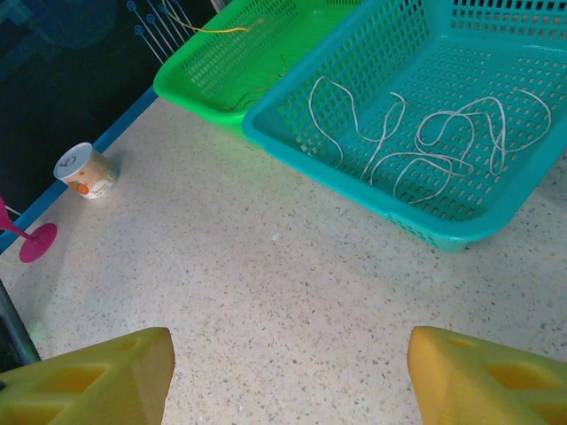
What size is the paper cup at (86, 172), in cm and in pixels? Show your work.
True span: about 8.9 cm
Endpoints: (65, 153), (106, 190)
Span in pixels = sqrt((106 - 65)^2 + (190 - 153)^2) = 55 px
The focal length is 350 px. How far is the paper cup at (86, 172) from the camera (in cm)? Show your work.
Depth = focal length * true span / span in pixels = 350 * 8.9 / 55 = 56.6 cm
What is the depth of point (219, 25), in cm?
55.5
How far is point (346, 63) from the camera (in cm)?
40.1
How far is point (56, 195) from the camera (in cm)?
65.6
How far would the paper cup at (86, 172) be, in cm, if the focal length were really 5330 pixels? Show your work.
Depth = focal length * true span / span in pixels = 5330 * 8.9 / 55 = 862.5 cm
